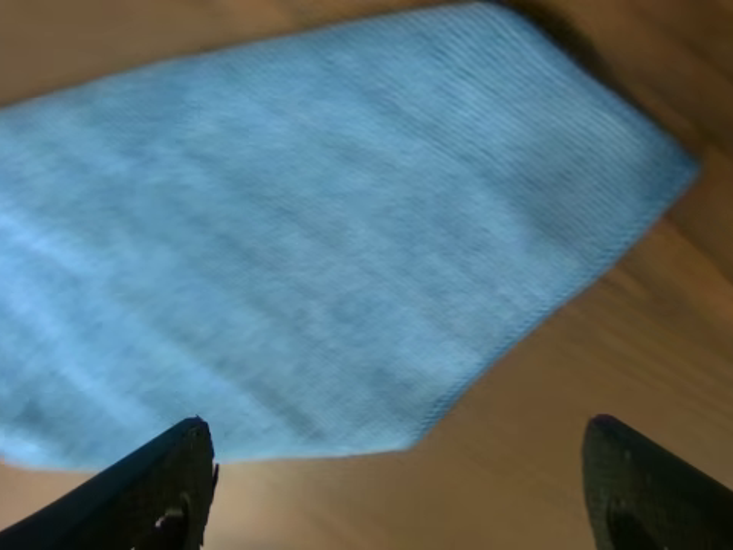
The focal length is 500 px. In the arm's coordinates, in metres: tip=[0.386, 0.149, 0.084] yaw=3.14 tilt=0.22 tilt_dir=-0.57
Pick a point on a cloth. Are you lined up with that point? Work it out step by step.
Cloth: pixel (248, 237)
Spot straight below the gripper: (440, 293)
Error right in the picture ≈ -0.075 m
Error up in the picture ≈ 0.017 m
Picture right, in the arm's axes = (cos(yaw), sin(yaw)) = (cos(3.14), sin(3.14)) = (-1.000, 0.002)
Picture up, in the arm's axes = (-sin(yaw), cos(yaw)) = (-0.002, -1.000)
Move = error right × picture right + error up × picture up = -0.075 × (-1.000, 0.002) + 0.017 × (-0.002, -1.000) = (0.075, -0.017) m
New position = tip + move = (0.386, 0.149) + (0.075, -0.017) = (0.461, 0.132) m
Distance to move = √(0.075² + (-0.017)²) = 0.077 m
Lined up (within 0.02 m)? 0.077 ≥ 0.02, so no
